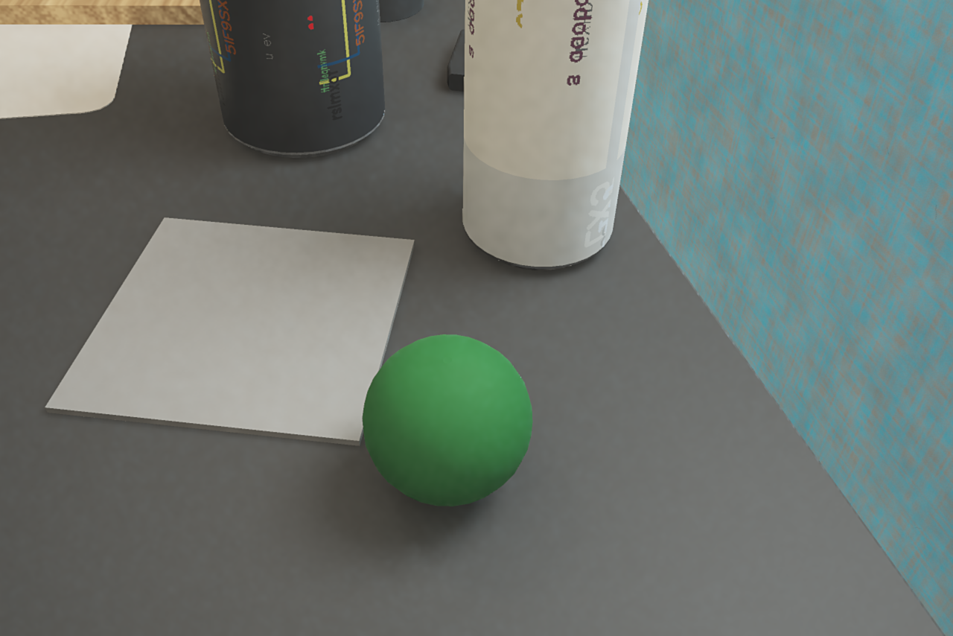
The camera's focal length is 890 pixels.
**Not the length, the width: how wide is the ball? Give it in centimetres. Roughly is fine.**
4 centimetres

**Need depth of the ball from the camera. Give it in centimetres. Roughly is fine.**
20 centimetres

**Please determine how far apart the ball located at <447, 420> and the tile located at <243, 332> are. Give it in centimetres. Roughly is fine.**
10 centimetres

